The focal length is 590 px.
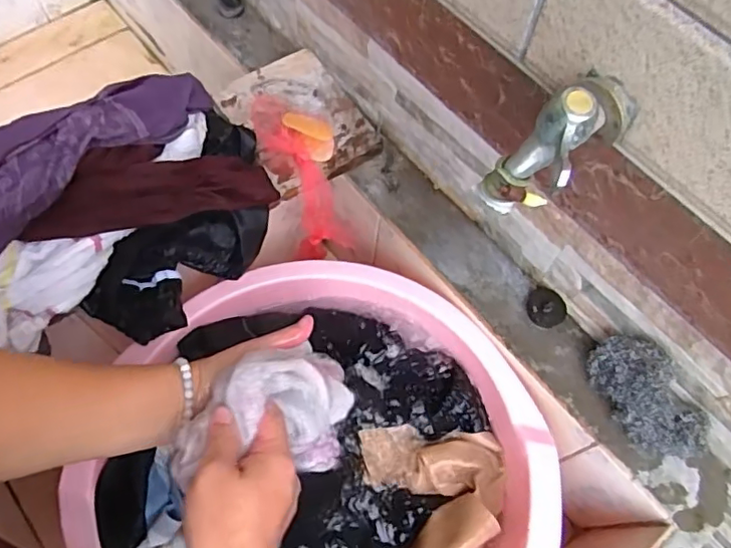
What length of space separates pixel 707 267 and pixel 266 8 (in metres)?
0.573

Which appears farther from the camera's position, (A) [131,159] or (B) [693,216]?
(A) [131,159]

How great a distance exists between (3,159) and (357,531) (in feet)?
1.357

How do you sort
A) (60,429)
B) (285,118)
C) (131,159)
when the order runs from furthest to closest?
(285,118) → (131,159) → (60,429)

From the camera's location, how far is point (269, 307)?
0.610 meters

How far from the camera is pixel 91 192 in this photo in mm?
477

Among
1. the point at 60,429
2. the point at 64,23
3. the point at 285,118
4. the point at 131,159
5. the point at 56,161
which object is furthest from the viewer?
the point at 64,23

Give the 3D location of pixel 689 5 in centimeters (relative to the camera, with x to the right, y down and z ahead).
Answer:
(17.3, -14.3, 31.2)

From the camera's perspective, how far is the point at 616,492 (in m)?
0.534

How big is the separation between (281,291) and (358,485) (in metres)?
0.201

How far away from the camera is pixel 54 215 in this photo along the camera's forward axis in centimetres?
46.8

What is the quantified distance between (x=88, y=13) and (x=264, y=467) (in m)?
0.920

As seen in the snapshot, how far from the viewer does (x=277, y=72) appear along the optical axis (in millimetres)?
661

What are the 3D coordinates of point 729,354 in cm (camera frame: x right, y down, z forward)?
(27.4, 6.1, 44.0)

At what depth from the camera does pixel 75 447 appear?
39.1 centimetres

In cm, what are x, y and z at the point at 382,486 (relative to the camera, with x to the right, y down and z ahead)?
(1.5, 19.6, 54.1)

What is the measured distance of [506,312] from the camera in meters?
0.569

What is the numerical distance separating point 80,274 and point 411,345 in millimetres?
317

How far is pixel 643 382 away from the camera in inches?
19.78

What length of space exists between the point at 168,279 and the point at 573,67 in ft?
1.231

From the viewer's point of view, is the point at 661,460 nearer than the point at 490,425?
Yes

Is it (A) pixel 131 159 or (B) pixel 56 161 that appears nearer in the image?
(B) pixel 56 161

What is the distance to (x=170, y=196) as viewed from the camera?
506 mm
